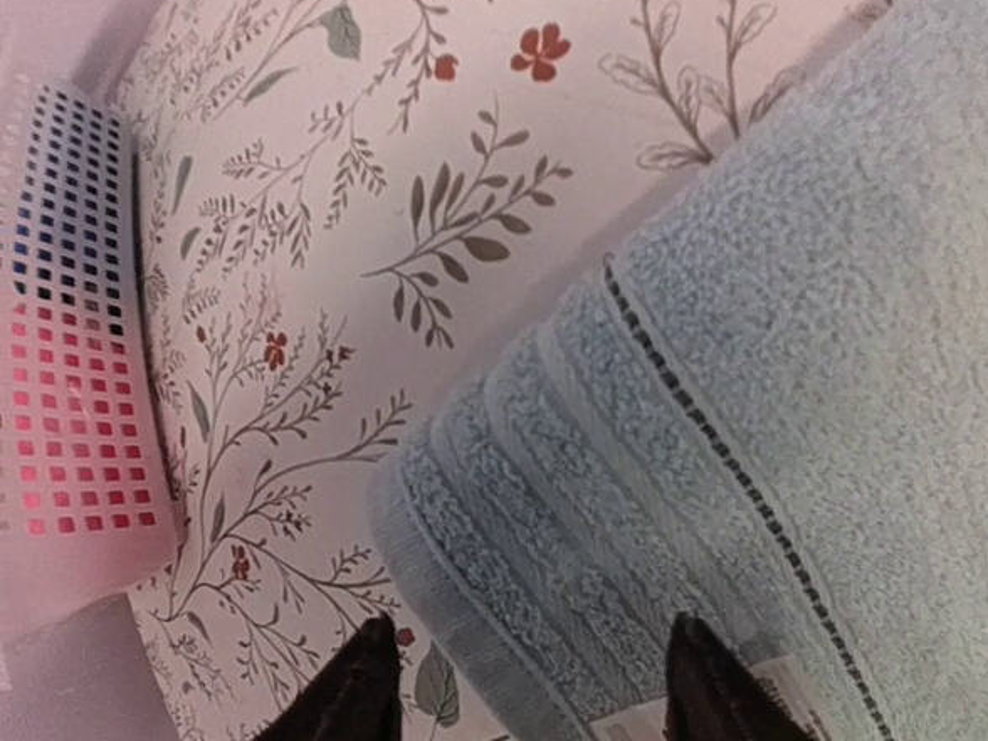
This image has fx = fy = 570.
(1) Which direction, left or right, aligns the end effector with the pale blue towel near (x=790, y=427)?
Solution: right
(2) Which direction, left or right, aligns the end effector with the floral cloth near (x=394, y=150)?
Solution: left
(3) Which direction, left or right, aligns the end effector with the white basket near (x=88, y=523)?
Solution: left
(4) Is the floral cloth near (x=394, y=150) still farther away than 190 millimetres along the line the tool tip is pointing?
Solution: no
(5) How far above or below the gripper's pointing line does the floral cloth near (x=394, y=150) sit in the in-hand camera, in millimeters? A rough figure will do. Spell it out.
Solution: seventy-four millimetres up
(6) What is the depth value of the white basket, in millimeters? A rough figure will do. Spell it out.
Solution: one hundred seventy-six millimetres
